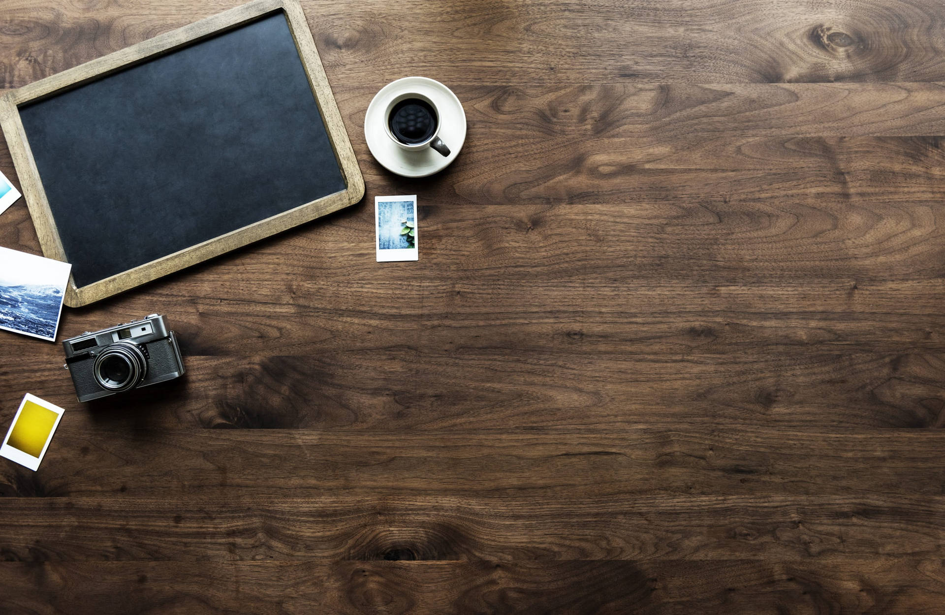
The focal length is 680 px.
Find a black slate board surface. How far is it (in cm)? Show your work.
Position in the image: (181, 148)
Edge pixels: (48, 199), (312, 97)
Size in the image = sqrt((312 - 48)^2 + (199 - 97)^2) = 283 px
True size ≈ 36.8 cm
Depth = focal length * true size / size in the image = 680 * 36.8 / 283 = 88.4 cm
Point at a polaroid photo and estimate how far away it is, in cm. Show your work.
Position in the image: (396, 228)
Edge pixels: (395, 197), (397, 260)
Size in the image = sqrt((397 - 395)^2 + (260 - 197)^2) = 63 px
True size ≈ 8.3 cm
Depth = focal length * true size / size in the image = 680 * 8.3 / 63 = 89.6 cm
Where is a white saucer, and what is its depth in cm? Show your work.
Position in the image: (426, 154)
Edge pixels: (371, 153), (461, 103)
Size in the image = sqrt((461 - 371)^2 + (153 - 103)^2) = 103 px
True size ≈ 13.3 cm
Depth = focal length * true size / size in the image = 680 * 13.3 / 103 = 87.8 cm
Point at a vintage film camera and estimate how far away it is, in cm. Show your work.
Position in the image: (123, 358)
Edge pixels: (66, 369), (177, 346)
Size in the image = sqrt((177 - 66)^2 + (369 - 346)^2) = 113 px
True size ≈ 14.1 cm
Depth = focal length * true size / size in the image = 680 * 14.1 / 113 = 84.8 cm
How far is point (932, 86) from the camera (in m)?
0.913
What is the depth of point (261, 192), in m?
0.879
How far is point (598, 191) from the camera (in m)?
0.895
